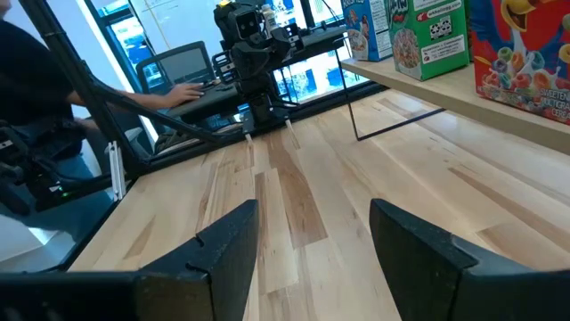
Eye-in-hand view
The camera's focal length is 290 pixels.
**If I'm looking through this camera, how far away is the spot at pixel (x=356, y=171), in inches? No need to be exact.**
Approx. 18 inches.

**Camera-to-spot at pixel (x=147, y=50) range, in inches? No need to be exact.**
Approx. 135 inches.

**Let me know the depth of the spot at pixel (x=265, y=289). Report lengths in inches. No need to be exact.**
Approx. 12 inches.

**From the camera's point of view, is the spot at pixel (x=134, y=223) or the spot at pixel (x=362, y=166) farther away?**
The spot at pixel (x=134, y=223).

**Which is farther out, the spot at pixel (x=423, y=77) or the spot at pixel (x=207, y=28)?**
The spot at pixel (x=207, y=28).

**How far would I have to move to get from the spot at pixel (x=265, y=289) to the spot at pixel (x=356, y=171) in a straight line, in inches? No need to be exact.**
Approx. 9 inches.

